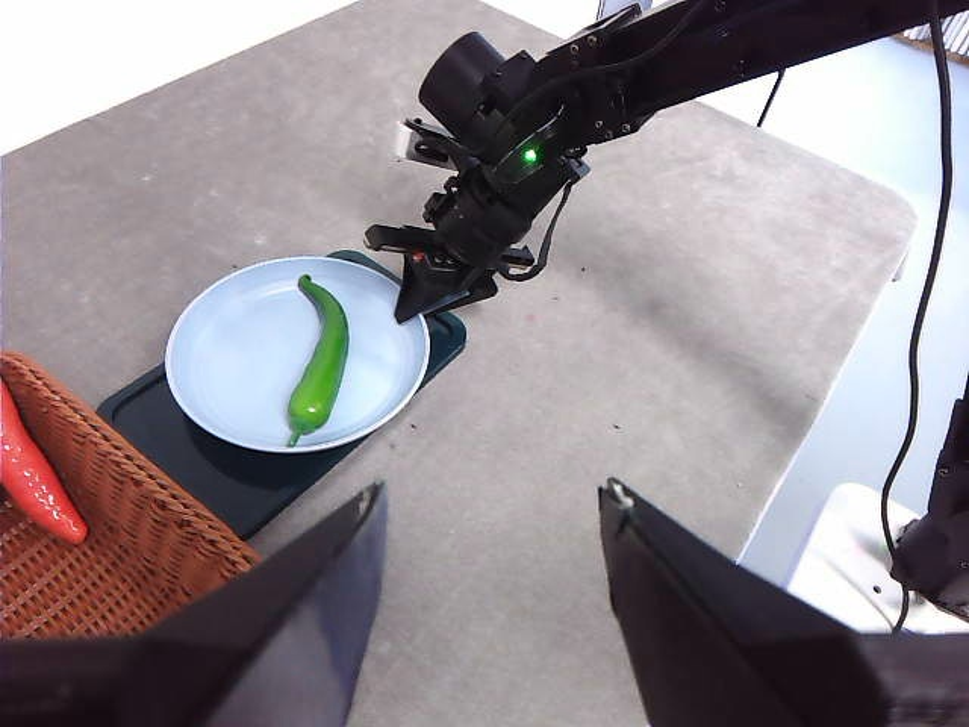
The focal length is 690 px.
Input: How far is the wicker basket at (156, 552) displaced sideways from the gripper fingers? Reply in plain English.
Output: About 21.4 cm to the left.
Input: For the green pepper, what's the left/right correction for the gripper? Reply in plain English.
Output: Close to 13.7 cm to the left.
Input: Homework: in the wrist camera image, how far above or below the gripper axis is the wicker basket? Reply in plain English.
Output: Just 19.2 cm down.
